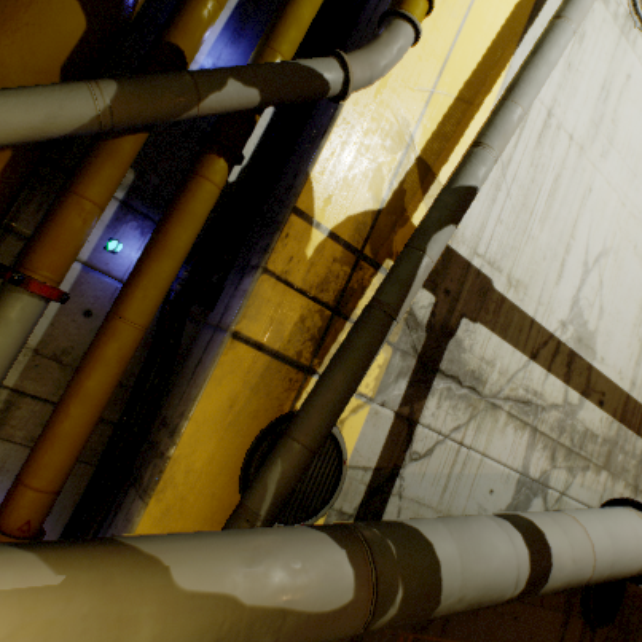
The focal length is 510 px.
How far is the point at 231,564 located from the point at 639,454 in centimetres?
602

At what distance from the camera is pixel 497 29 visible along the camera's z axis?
171 inches

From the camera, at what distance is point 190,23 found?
116 inches

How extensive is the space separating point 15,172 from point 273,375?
1913 millimetres

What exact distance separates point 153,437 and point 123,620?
1.62m

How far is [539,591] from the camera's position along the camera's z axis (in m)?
3.35

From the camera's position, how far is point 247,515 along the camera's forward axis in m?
3.08

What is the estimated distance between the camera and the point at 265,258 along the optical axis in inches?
133

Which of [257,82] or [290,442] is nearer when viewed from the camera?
[257,82]

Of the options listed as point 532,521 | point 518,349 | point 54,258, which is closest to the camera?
point 54,258

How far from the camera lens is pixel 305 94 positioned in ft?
9.80

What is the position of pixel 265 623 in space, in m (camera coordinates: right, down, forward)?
(-0.23, 1.23, 2.23)

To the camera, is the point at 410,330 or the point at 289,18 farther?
the point at 410,330

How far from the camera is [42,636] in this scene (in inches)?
70.3

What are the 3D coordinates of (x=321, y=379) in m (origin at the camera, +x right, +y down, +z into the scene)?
(0.00, 0.36, 3.31)

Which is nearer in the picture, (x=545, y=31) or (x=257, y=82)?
(x=257, y=82)

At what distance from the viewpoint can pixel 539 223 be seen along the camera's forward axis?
16.1 ft

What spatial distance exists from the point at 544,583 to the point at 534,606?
102 inches

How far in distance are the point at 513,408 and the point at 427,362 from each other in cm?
128

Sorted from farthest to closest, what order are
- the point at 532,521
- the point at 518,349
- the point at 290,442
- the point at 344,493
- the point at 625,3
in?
the point at 625,3 → the point at 518,349 → the point at 344,493 → the point at 532,521 → the point at 290,442

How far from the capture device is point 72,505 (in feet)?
11.0

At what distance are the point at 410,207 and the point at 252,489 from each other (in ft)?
7.77

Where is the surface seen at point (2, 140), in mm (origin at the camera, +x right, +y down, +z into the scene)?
(-1425, -815, 2237)
